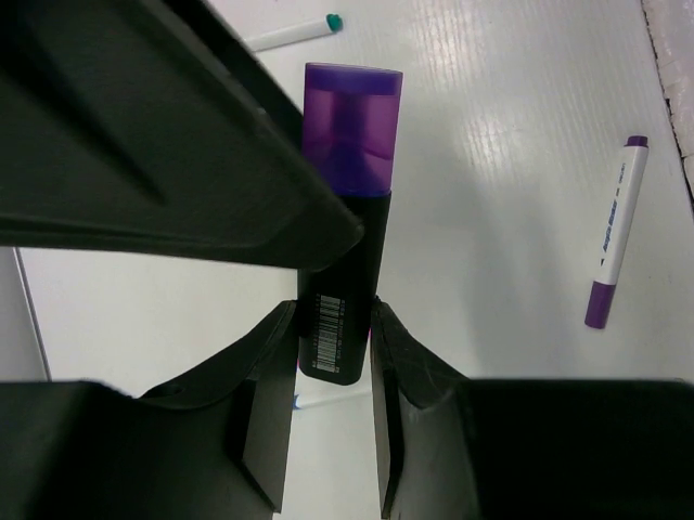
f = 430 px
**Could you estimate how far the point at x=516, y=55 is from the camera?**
281 millimetres

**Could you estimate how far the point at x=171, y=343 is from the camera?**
450 millimetres

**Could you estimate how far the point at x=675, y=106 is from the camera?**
247 millimetres

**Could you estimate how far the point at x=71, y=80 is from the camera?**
68 millimetres

